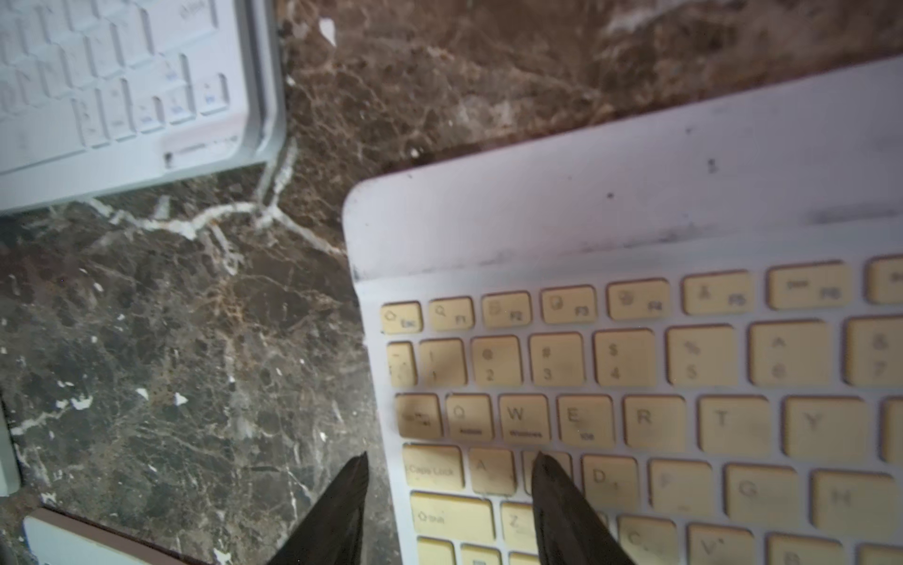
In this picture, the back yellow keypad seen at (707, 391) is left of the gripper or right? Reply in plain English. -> Horizontally, the back yellow keypad seen at (707, 391) is offset from the gripper to the right.
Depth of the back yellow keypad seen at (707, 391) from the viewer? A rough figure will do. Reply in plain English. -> The estimated depth of the back yellow keypad seen at (707, 391) from the camera is 0.08 m.
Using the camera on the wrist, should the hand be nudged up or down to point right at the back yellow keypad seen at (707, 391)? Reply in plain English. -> In this camera frame, the fingers aim at the back yellow keypad seen at (707, 391) once they move up.
